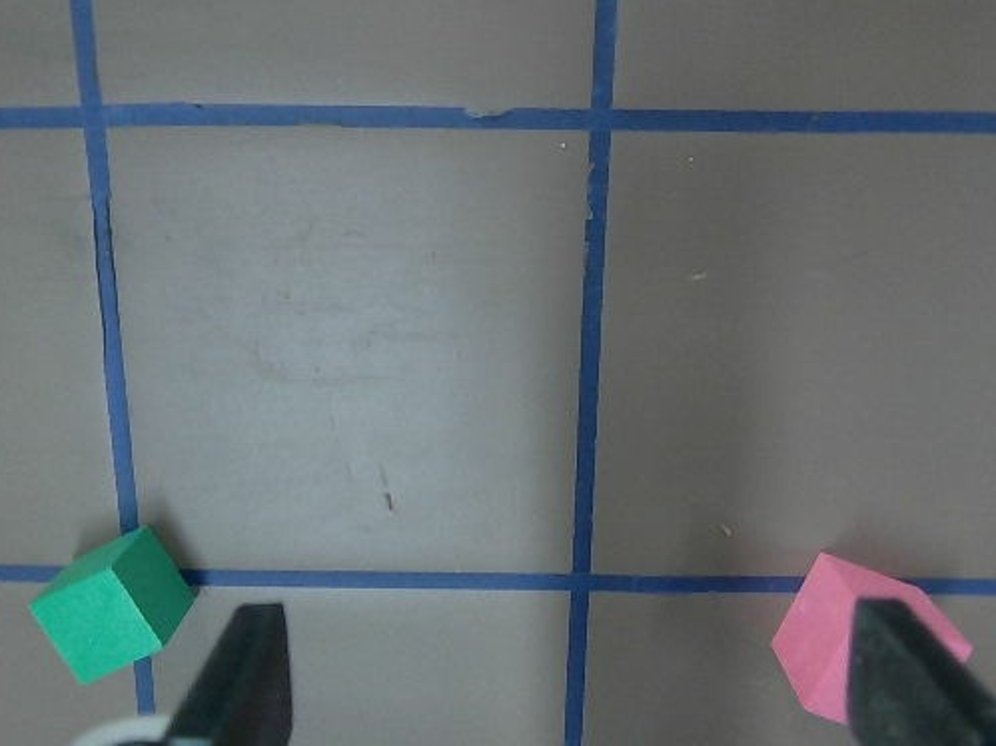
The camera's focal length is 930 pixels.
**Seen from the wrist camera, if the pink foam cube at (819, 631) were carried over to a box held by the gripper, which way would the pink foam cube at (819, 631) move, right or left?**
left

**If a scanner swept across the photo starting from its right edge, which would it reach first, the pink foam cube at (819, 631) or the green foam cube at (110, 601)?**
the pink foam cube

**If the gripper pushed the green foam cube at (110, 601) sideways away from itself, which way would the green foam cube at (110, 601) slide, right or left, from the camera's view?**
left

